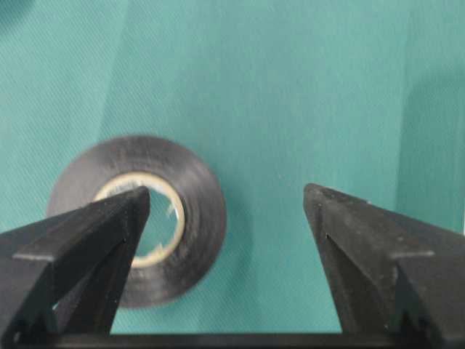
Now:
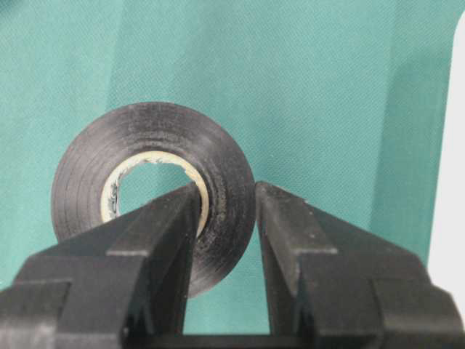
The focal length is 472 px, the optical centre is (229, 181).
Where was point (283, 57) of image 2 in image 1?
[292, 75]
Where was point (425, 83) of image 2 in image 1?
[444, 100]
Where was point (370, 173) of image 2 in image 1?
[389, 193]
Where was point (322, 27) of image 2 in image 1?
[331, 46]
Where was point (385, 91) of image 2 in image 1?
[401, 108]
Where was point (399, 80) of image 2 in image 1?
[415, 97]
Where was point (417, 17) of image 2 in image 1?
[431, 35]
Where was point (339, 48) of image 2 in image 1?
[350, 65]
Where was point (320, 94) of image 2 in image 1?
[332, 111]
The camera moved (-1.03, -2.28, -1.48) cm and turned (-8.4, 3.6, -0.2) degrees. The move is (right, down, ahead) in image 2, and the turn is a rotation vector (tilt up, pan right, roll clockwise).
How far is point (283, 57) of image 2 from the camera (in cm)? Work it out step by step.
In image 1: (292, 75)
Lens distortion: small
Without the rotation = (292, 75) rotated by (8.4, -3.6, 0.2) degrees = (265, 0)
Shift in y = 0 - 57 = -57 px
Pixels from centre = 0 - 181 = -181 px
Depth = (focal length · move down - pixels from centre · move ahead) / shift = (472 · (-2.28) - (-181) · (-1.48)) / (-57) = (-1076.16 - 267.88) / (-57) = -1344.04 / (-57) = 23.6 cm
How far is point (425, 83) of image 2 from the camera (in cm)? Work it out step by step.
In image 1: (444, 100)
Lens distortion: small
Without the rotation = (444, 100) rotated by (8.4, -3.6, 0.2) degrees = (417, 30)
Shift in y = 30 - 83 = -53 px
Pixels from centre = 30 - 181 = -151 px
Depth = (focal length · move down - pixels from centre · move ahead) / shift = (472 · (-2.28) - (-151) · (-1.48)) / (-53) = (-1076.16 - 223.48) / (-53) = -1299.64 / (-53) = 24.5 cm
